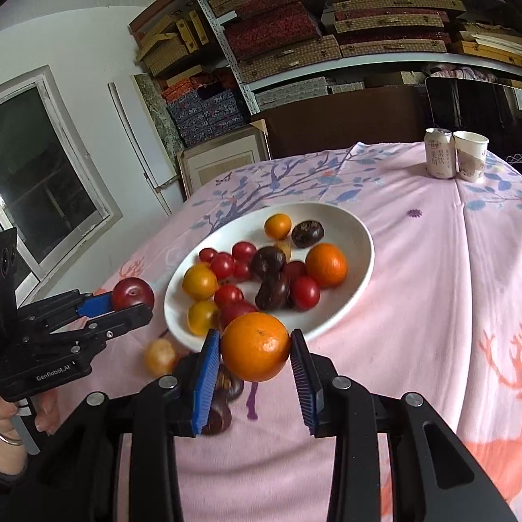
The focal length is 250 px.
How far is the white plate at pixel (344, 229) to the can at pixel (438, 140)? (in cm) Digits only.
Answer: 28.3
the red tomato at pixel (304, 288) how wide
(in cm) Digits only.
Answer: 2.7
Which would the camera see as farther away: the white plate or the red tomato at pixel (304, 288)?
Answer: white plate
